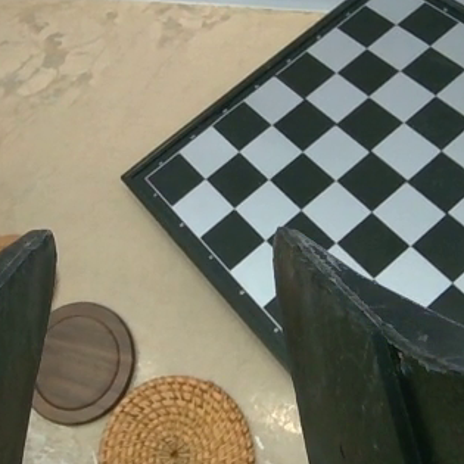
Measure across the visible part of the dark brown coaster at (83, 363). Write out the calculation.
Actual size ≈ 8.6 cm
Opposite edges: (73, 425), (100, 306)
Apparent size = sqrt((100 - 73)^2 + (425 - 306)^2) = 122 px
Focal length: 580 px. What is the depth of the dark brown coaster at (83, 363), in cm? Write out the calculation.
Depth = focal length * actual size / apparent size = 580 * 8.6 / 122 = 40.9 cm
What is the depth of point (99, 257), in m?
0.474
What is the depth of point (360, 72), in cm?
47.8
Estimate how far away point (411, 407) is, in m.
0.066
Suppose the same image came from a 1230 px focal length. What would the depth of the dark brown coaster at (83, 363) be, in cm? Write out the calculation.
Depth = focal length * actual size / apparent size = 1230 * 8.6 / 122 = 86.7 cm
